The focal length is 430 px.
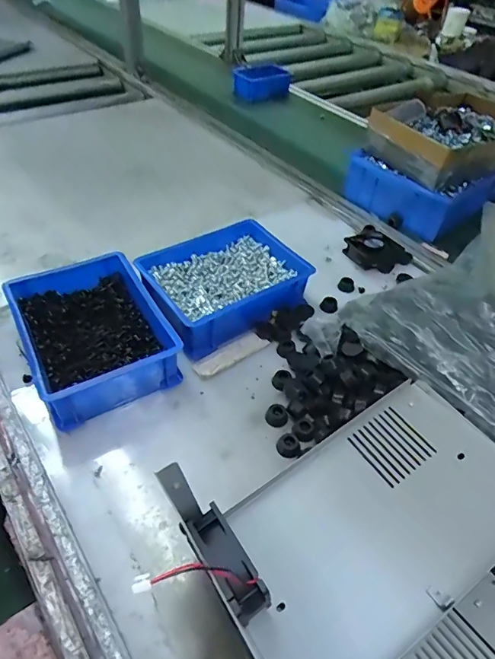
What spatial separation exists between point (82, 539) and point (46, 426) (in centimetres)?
12.6

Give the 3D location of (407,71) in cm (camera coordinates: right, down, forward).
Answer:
(56.3, -91.3, 152.6)

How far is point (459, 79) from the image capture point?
1.478 metres

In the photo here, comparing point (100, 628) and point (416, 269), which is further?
point (416, 269)

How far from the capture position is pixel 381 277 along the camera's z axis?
65.4cm

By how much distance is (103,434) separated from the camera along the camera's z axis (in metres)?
0.450

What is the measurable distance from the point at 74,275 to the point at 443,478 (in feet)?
1.521

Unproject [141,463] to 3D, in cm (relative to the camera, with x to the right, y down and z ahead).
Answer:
(-10.5, 13.2, 42.7)

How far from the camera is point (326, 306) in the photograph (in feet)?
1.952

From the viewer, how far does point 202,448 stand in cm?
44.1

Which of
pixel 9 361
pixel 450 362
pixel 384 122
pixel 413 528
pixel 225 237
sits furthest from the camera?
pixel 384 122

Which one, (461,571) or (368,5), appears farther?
(368,5)

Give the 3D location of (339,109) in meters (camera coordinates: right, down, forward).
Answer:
(0.269, -0.644, 1.268)

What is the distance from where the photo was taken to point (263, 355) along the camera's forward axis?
0.534 m

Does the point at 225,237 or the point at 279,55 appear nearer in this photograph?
the point at 225,237

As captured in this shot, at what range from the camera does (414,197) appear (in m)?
0.717

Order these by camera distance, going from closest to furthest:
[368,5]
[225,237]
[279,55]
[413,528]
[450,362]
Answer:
[413,528] < [450,362] < [225,237] < [279,55] < [368,5]

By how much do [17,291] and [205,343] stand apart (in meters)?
0.225

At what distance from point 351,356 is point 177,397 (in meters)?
0.205

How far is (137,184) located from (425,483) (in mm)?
1021

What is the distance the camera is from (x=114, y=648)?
12.78 inches

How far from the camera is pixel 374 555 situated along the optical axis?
364mm

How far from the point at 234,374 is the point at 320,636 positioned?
268mm
